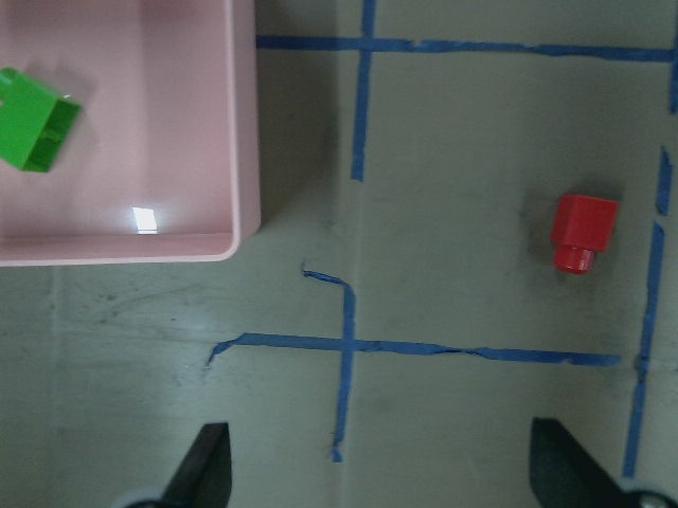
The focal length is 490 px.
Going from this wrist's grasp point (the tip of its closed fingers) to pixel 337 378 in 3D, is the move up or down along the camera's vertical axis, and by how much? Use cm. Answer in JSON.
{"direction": "down", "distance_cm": 4.5}

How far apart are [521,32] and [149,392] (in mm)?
416

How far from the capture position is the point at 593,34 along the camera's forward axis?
14.58 inches

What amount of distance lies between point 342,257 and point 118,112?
0.214 meters

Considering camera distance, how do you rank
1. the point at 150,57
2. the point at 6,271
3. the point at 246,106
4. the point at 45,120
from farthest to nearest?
the point at 6,271
the point at 150,57
the point at 45,120
the point at 246,106

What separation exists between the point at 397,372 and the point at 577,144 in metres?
0.228

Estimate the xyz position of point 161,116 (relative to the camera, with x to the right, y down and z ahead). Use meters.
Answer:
(-0.143, -0.109, 0.391)

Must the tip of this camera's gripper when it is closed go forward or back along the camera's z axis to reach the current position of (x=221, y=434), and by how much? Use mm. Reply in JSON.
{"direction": "back", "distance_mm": 23}

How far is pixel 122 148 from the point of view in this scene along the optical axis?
15.58 inches

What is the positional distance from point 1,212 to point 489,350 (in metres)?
0.417

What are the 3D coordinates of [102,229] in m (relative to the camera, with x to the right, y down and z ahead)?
(-0.196, -0.021, 0.405)

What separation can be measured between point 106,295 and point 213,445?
0.325 m

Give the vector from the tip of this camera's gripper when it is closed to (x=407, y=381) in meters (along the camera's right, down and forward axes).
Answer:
(0.043, 0.047, 0.245)

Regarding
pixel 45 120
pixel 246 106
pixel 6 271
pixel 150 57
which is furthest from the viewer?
pixel 6 271

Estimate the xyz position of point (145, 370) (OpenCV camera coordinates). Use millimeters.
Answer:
(-165, 99, 416)

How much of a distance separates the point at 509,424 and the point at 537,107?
25.5 centimetres

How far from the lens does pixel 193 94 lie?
0.388 metres

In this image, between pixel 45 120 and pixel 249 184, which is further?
pixel 45 120

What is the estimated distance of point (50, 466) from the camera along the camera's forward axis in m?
0.430

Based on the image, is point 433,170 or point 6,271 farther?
point 6,271

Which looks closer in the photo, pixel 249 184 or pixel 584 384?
pixel 249 184

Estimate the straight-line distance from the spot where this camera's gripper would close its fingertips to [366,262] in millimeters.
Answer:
242

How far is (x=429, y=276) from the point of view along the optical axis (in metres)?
0.395

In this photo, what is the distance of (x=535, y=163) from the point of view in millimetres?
383

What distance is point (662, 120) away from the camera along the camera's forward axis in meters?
0.374

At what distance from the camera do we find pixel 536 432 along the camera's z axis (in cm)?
14.2

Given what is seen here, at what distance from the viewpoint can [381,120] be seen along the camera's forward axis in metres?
0.385
